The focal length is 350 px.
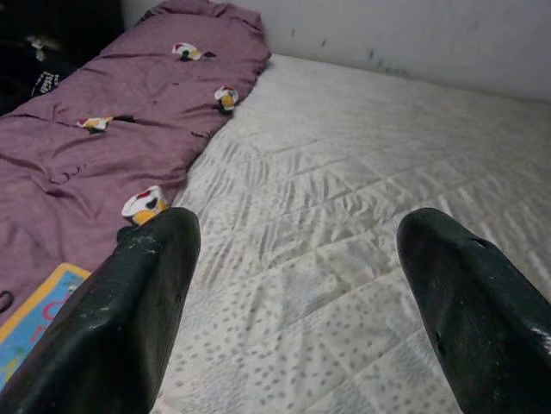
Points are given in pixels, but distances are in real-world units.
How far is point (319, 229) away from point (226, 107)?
445 mm

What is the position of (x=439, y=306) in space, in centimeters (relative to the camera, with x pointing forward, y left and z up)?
(8.1, -3.8, -2.3)

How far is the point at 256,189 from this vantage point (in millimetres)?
682

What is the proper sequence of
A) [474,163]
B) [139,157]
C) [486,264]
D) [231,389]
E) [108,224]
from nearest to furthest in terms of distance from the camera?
[486,264], [231,389], [108,224], [139,157], [474,163]

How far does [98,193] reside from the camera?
0.59 metres

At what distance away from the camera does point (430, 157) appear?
856mm

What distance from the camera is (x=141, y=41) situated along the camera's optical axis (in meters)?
1.06

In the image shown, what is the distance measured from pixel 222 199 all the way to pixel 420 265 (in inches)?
22.69

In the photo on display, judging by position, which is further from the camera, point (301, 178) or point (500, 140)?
point (500, 140)

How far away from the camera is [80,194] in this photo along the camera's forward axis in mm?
577

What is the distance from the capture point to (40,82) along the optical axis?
111.2 cm

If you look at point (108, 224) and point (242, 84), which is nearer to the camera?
point (108, 224)

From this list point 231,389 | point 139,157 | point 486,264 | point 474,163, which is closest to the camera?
point 486,264

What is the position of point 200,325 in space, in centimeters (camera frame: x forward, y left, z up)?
(45.5, 10.0, -15.3)

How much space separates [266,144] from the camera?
81.2cm

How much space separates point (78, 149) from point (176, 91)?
1.015ft

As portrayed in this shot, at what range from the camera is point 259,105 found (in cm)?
95.6

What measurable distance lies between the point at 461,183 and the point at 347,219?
1.071ft

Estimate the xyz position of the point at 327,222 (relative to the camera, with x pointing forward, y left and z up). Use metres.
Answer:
(0.633, -0.090, -0.027)

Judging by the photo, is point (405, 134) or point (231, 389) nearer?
point (231, 389)

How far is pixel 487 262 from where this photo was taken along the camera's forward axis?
68mm

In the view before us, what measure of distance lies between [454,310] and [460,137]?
1022 mm

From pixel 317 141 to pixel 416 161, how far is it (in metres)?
0.24
